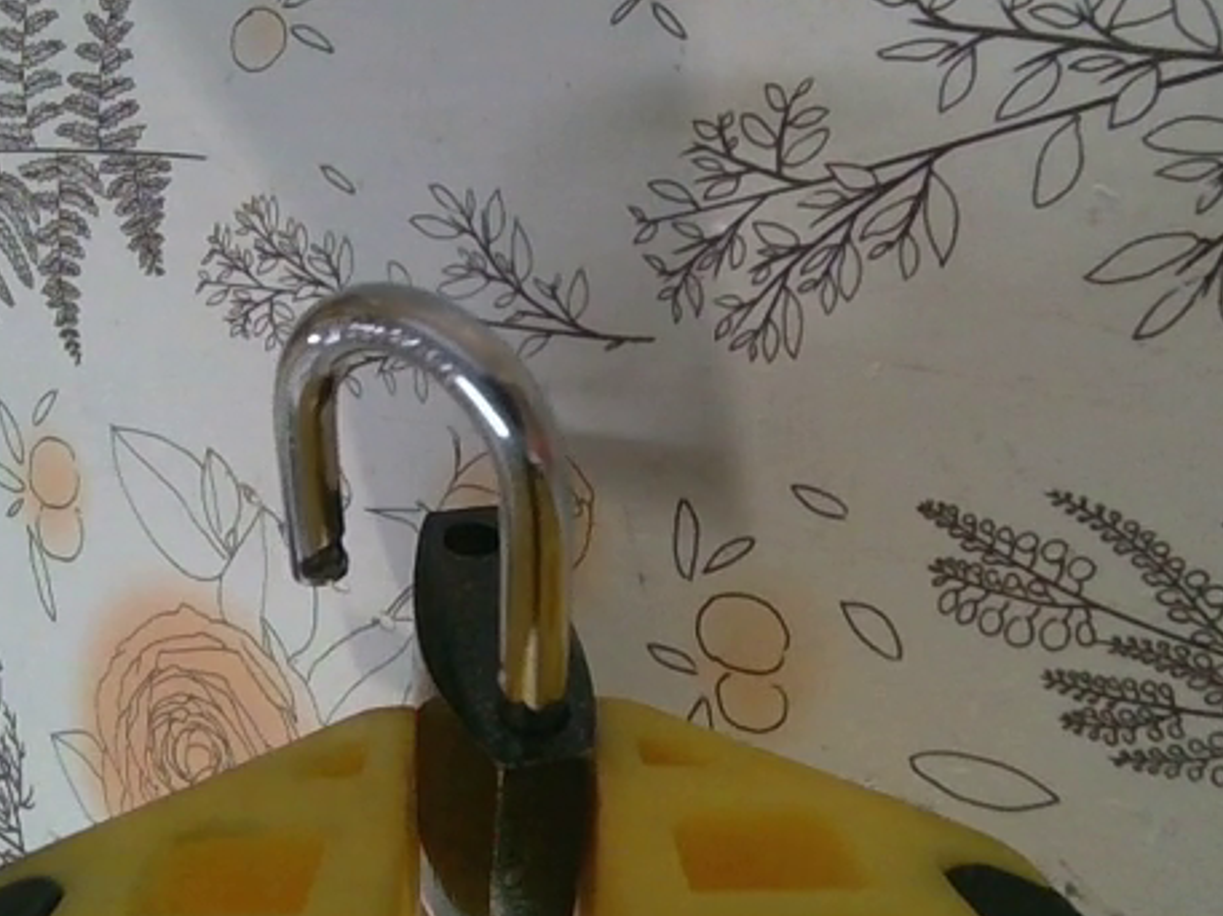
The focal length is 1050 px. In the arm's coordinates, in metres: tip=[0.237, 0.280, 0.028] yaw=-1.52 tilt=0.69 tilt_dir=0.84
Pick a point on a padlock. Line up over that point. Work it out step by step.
Padlock: at (507, 783)
Spot straight below the gripper: (500, 759)
Offset right in the image ~ 0.008 m
Offset up in the image ~ 0.004 m
Image right, in the arm's axes = (cos(yaw), sin(yaw)) = (cos(-1.52), sin(-1.52)) = (0.051, -0.999)
Image up, in the arm's axes = (-sin(yaw), cos(yaw)) = (0.999, 0.051)
Move = offset right * image right + offset up * image up = 0.008 * (0.051, -0.999) + 0.004 * (0.999, 0.051) = (0.004, -0.008) m
Target = tip + move = (0.237, 0.280) + (0.004, -0.008) = (0.241, 0.272) m
Distance to move = sqrt(0.004**2 + (-0.008)**2) = 0.009 m
Lined up before the move (within 0.02 m)? 0.009 < 0.02, so yes
